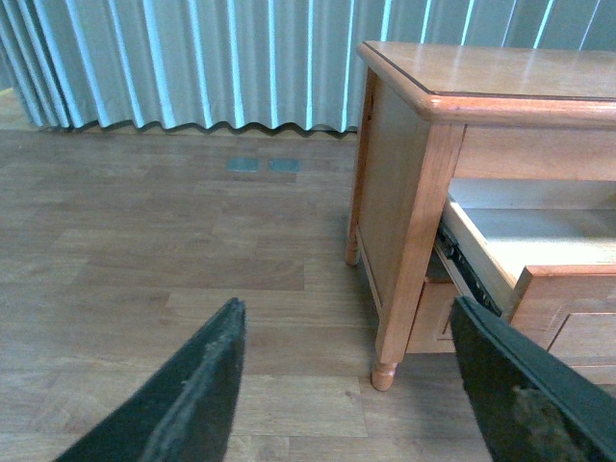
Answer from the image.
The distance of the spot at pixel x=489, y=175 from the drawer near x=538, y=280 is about 17.4 cm.
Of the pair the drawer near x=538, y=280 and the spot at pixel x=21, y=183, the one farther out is the spot at pixel x=21, y=183.
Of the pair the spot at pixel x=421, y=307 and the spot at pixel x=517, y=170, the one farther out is the spot at pixel x=421, y=307.
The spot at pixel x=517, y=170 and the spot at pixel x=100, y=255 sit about 96.3 cm from each other.
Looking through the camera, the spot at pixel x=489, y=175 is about 43.2 cm away.
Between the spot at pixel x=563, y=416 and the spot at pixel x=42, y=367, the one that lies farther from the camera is the spot at pixel x=42, y=367.
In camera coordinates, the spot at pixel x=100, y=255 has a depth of 99.0 cm.
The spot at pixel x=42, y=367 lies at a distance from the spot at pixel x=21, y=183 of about 90.8 cm.
